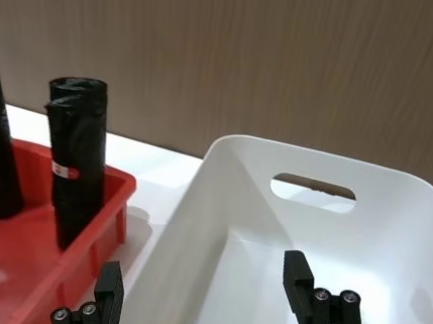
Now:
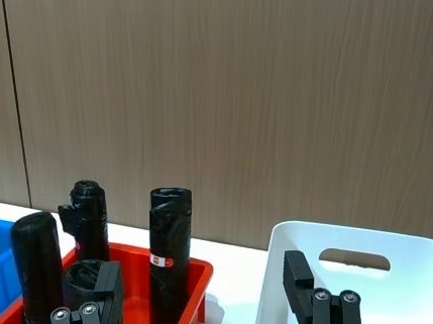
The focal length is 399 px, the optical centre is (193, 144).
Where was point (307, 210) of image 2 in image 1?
[274, 121]
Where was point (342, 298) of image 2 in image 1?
on the gripper
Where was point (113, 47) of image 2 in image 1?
out of view
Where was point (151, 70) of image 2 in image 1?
out of view
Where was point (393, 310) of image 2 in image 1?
[350, 250]
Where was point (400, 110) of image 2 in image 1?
[412, 0]
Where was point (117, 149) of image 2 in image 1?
[53, 27]
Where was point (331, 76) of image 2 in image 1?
out of view
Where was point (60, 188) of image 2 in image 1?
out of view
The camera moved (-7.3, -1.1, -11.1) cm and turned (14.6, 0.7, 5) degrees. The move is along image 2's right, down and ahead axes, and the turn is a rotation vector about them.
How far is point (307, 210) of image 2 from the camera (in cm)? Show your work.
In image 1: (274, 121)
Lens distortion: small
Corrected for the turn = (274, 121) rotated by (-14.6, -0.7, -5) degrees = (272, 217)
Shift in x = 272 - 307 = -35 px
Pixels from centre = 272 - 193 = 79 px
Depth = (focal length · move right - pixels from centre · move ahead) / shift = (399 · (-7.3) - 79 · (-11.1)) / (-35) = (-2912.7 - (-876.9)) / (-35) = -2035.8 / (-35) = 58.2 cm
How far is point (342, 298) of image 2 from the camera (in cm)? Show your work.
In image 1: it moves with the camera, so can't triangulate
Estimated depth ≈ 13.6 cm
